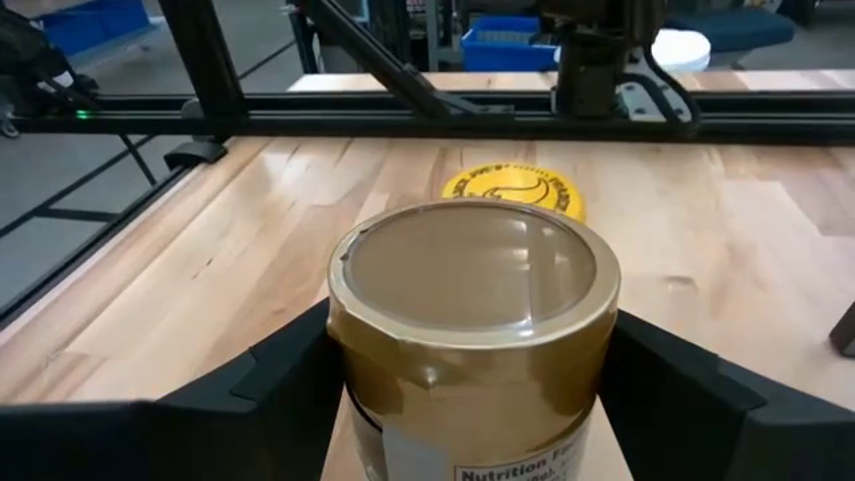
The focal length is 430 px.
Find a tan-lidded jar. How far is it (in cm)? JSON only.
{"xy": [474, 336], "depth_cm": 6.9}
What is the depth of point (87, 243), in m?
0.327
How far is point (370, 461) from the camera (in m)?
0.091
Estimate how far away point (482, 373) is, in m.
0.068
